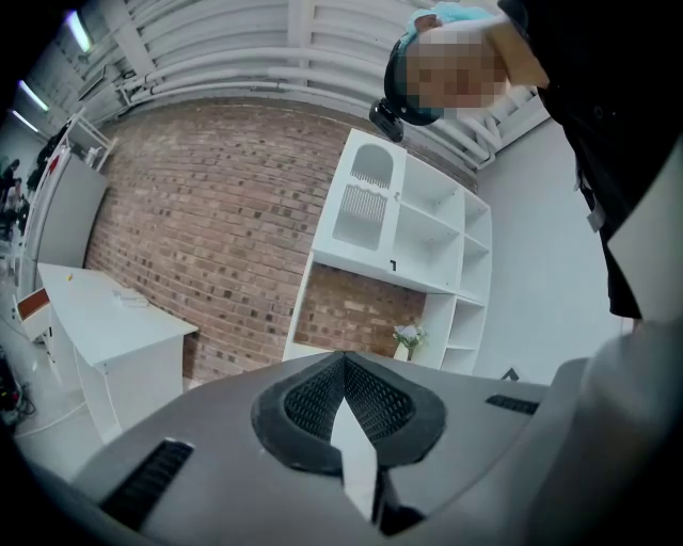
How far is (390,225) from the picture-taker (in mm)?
608

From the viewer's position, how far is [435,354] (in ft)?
2.20

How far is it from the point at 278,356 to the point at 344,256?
0.65m

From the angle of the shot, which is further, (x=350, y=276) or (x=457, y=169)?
(x=457, y=169)

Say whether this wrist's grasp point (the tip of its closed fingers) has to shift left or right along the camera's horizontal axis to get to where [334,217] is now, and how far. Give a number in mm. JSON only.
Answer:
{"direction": "left", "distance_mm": 36}

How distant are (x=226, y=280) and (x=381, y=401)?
930mm

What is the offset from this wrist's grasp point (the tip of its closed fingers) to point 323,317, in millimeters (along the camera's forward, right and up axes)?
(724, -105, -193)

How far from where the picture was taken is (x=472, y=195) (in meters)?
0.77

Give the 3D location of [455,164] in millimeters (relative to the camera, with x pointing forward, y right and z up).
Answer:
(1190, 1087, 1027)

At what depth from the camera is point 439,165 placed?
112.9cm

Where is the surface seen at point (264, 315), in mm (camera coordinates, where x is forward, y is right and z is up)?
(774, -406, -230)

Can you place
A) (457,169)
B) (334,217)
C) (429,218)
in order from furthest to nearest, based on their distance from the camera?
(457,169)
(429,218)
(334,217)

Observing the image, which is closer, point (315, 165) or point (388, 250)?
point (388, 250)

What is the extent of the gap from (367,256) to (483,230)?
88.0 centimetres

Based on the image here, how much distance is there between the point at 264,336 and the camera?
2.501ft

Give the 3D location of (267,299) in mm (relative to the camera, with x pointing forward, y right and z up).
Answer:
(785, -389, -146)

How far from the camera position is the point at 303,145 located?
895 millimetres

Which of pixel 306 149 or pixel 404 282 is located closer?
pixel 404 282

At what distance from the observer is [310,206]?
2.862 feet

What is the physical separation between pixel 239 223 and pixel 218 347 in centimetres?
69.3

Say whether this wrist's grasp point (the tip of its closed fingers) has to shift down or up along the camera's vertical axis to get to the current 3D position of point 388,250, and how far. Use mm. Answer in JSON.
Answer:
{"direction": "up", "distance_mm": 134}

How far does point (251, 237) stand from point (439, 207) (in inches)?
45.40

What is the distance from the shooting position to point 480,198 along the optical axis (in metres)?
1.18

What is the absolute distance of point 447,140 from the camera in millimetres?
978

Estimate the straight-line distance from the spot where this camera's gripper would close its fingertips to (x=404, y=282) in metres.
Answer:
0.67

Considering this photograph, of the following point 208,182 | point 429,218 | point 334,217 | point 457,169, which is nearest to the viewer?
point 334,217

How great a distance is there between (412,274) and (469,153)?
1.28 metres
